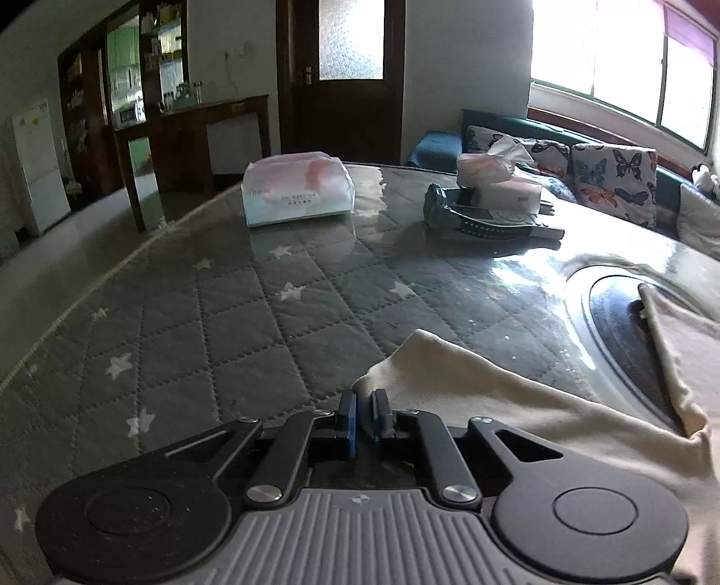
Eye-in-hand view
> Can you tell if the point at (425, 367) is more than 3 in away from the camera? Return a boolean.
True
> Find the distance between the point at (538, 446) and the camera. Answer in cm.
7.9 cm.
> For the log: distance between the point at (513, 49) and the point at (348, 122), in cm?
126.1 cm.
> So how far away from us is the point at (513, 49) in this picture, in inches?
53.7 in.
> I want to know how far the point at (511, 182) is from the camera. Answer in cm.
36.1 cm.
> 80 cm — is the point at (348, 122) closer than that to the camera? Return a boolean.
False
